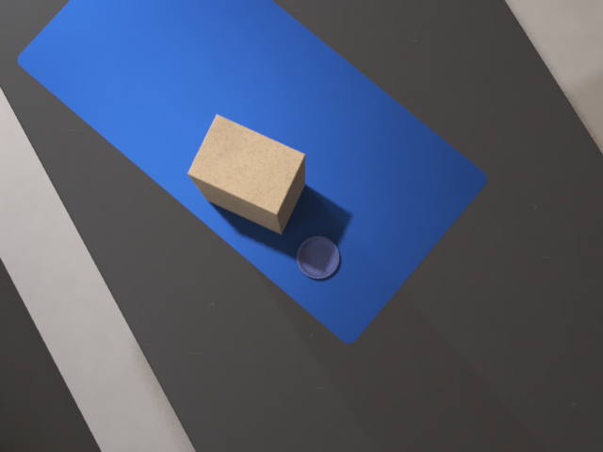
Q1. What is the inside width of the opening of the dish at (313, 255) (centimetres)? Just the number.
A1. 4.7

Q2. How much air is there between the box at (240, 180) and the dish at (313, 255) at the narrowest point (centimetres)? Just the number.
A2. 2.7

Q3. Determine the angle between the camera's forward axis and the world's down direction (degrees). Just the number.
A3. 8

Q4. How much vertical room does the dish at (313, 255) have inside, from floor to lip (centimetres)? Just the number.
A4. 0.7

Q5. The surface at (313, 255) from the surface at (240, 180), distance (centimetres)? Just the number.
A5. 18.9

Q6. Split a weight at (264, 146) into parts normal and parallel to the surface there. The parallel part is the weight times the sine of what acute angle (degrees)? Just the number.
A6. 0

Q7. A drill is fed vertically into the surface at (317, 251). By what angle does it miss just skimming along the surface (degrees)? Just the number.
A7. 90

